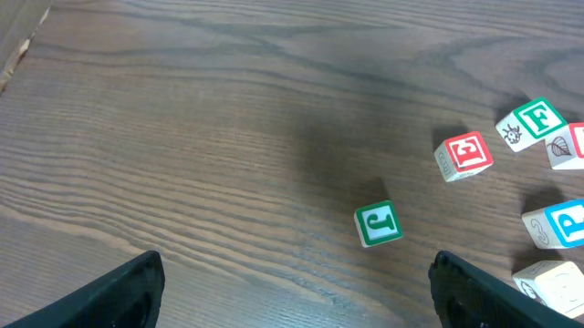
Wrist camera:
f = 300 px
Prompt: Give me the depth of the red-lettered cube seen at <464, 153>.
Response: The distance between the camera and the red-lettered cube seen at <464, 153> comes out to 23.9 cm.

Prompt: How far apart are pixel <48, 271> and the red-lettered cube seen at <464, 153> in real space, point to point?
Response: Pixel <48, 271> and the red-lettered cube seen at <464, 153> sit about 40.4 cm from each other.

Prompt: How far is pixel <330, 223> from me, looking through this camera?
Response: The range from the camera to pixel <330, 223> is 26.8 cm.

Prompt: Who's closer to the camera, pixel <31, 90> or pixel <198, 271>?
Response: Measured from the camera, the closer of pixel <31, 90> and pixel <198, 271> is pixel <198, 271>.

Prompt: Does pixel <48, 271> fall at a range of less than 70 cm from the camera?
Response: yes

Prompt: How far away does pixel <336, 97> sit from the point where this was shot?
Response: Relative to the camera, pixel <336, 97> sits at a depth of 30.5 cm.

